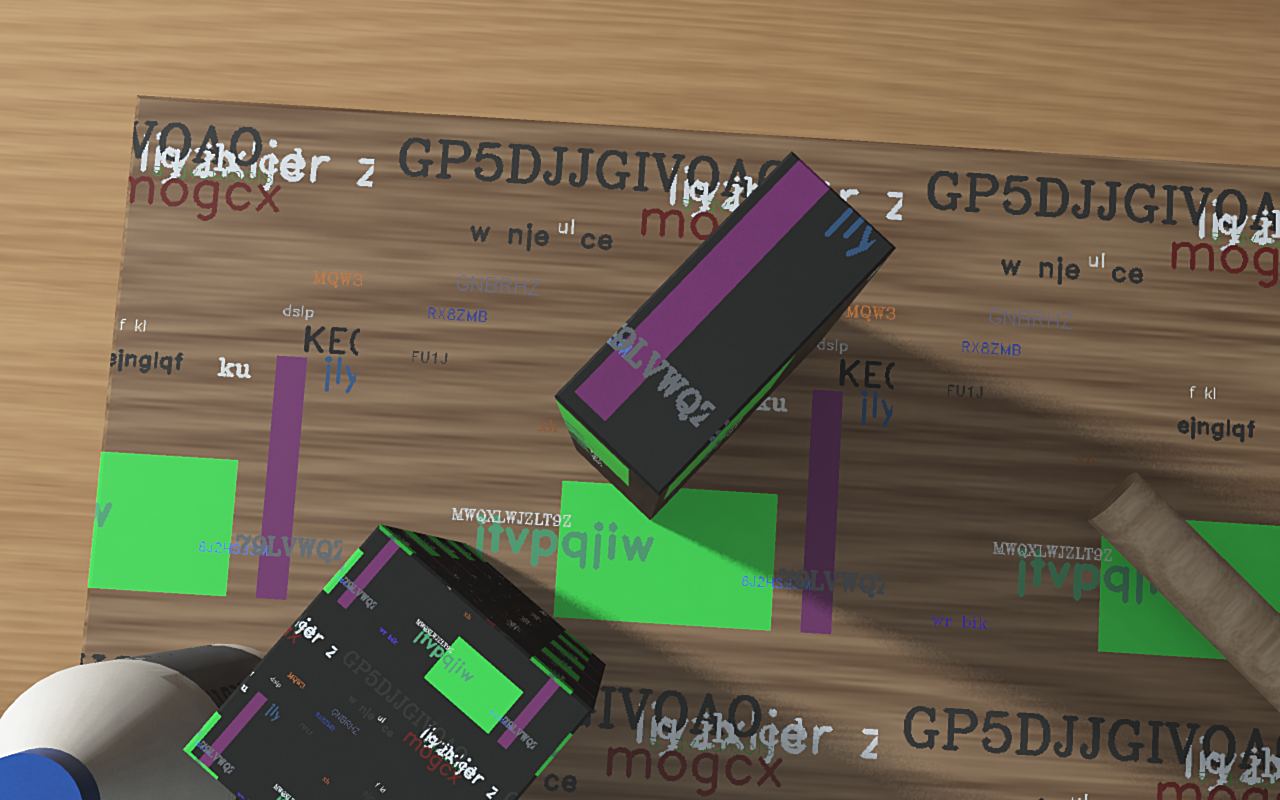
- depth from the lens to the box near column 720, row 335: 419 millimetres
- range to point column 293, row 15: 1302 millimetres
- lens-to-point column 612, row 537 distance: 590 millimetres
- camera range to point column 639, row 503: 542 millimetres
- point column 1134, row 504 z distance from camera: 568 millimetres
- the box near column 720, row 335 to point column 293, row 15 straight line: 977 millimetres
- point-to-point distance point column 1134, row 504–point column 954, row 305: 97 millimetres
